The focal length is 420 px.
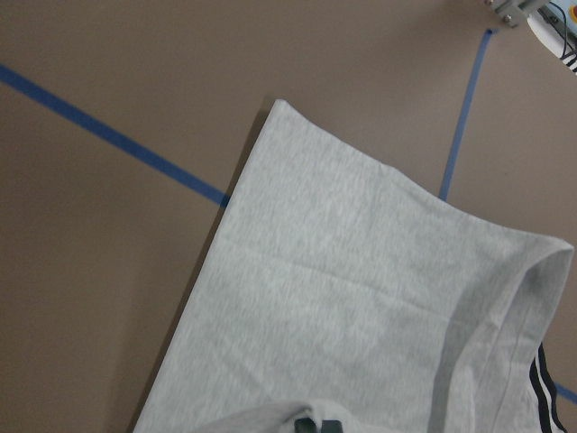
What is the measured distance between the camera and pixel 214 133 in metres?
0.326

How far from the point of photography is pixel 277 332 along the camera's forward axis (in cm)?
31.4

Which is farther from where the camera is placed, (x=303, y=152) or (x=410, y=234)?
(x=410, y=234)

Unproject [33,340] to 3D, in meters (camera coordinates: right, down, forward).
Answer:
(-0.153, 0.073, 0.250)

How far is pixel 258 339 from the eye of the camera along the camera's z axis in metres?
0.307

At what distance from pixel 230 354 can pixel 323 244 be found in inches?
4.47

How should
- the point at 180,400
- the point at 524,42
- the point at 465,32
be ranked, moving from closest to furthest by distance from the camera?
the point at 180,400 < the point at 465,32 < the point at 524,42

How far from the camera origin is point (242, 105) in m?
0.342

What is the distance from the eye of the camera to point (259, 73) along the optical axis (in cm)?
35.4

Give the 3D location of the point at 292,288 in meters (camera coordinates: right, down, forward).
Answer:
(0.003, 0.054, 0.327)

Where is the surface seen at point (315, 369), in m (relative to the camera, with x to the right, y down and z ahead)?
(0.021, 0.115, 0.321)

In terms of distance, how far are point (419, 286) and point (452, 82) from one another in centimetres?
22.9

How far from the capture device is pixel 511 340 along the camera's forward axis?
41.1 cm

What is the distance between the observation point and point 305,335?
32.3 cm

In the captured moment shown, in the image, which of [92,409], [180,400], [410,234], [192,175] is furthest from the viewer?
[410,234]

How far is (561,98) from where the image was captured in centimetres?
53.5

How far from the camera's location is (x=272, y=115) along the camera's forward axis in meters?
0.346

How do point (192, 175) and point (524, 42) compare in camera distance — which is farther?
point (524, 42)

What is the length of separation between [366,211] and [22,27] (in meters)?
0.292

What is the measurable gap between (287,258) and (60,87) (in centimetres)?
20.1

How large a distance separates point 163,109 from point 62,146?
7.4 cm

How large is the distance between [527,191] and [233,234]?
1.138 ft

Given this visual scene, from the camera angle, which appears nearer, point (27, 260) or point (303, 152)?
point (27, 260)
